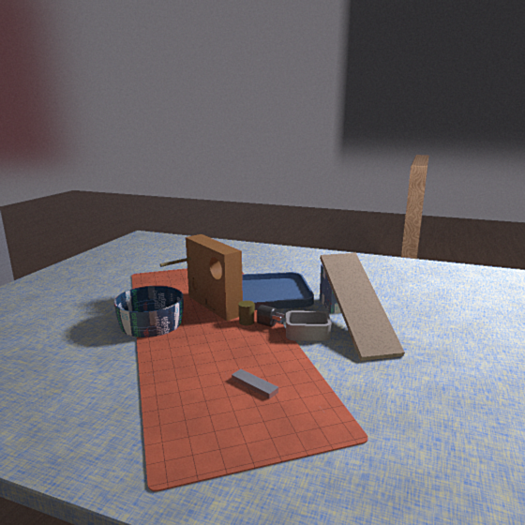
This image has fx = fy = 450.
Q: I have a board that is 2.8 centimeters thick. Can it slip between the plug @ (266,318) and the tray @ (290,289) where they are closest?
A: Yep
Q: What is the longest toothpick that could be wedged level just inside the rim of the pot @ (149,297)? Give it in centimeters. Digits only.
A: 11.8
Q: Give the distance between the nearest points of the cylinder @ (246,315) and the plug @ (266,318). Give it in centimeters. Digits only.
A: 0.8
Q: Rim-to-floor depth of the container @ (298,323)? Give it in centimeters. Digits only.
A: 2.3
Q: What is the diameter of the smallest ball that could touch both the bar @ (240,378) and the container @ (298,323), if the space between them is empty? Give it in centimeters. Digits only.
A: 12.9
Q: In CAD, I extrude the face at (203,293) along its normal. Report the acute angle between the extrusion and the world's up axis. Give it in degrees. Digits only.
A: 90
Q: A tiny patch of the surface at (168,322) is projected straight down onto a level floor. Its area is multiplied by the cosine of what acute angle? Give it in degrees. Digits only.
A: 83
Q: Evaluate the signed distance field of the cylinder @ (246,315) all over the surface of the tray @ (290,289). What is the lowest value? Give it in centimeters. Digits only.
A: 3.6
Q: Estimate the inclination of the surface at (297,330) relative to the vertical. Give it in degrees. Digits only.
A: 2
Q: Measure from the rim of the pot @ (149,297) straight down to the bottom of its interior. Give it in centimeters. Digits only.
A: 4.7
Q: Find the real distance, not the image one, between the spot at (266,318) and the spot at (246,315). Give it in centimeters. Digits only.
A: 3.9
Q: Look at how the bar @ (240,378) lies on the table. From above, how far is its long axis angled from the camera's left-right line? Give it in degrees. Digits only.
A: 40
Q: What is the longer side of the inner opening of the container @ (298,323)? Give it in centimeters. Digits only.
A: 6.6
